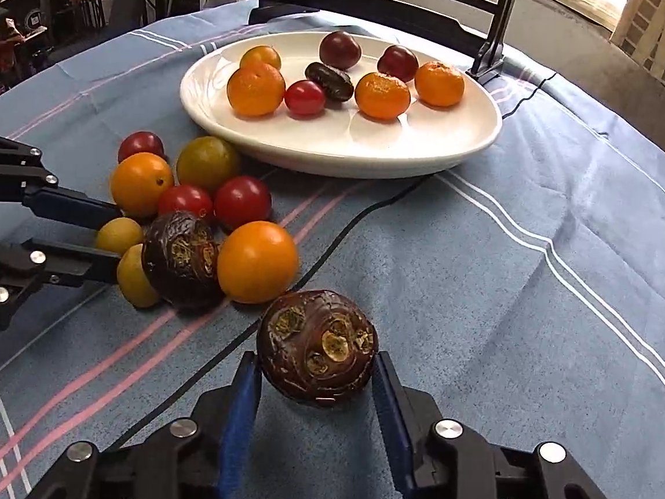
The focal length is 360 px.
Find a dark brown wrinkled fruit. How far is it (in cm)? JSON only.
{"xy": [315, 346], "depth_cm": 11.3}
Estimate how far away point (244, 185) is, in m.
0.179
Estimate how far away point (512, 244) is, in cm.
19.9
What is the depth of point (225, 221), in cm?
18.0
